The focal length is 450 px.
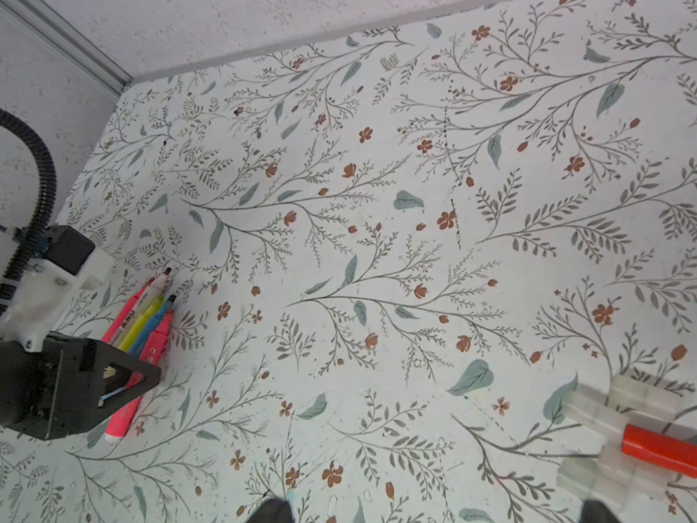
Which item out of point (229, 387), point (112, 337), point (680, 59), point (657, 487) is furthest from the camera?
point (112, 337)

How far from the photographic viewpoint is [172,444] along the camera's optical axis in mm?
432

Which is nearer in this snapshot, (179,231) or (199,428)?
(199,428)

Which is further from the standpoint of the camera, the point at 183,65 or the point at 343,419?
the point at 183,65

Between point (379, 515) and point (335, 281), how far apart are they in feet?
0.585

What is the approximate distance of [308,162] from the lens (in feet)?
1.596

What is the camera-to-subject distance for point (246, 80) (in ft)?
2.022

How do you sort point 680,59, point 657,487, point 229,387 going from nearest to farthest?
point 657,487
point 680,59
point 229,387

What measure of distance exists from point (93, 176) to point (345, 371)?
548 mm

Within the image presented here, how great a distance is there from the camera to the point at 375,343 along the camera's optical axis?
354 millimetres

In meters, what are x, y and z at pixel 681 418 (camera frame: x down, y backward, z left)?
(0.084, -0.221, -0.188)

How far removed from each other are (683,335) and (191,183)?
534 millimetres

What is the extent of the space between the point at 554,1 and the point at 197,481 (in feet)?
1.652

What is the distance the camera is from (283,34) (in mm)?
636

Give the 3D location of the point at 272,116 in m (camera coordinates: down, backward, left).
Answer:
(-0.158, -0.554, 0.081)

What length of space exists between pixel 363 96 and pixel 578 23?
0.218 metres

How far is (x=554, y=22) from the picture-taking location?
0.382 m

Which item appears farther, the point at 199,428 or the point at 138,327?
the point at 138,327

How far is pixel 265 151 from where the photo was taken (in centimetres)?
53.4

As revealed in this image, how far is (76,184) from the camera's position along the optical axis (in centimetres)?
74.5

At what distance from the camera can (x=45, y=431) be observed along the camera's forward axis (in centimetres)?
36.6

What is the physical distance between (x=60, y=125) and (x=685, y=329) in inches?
35.04

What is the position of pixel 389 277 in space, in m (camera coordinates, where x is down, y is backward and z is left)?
(0.013, -0.371, -0.037)
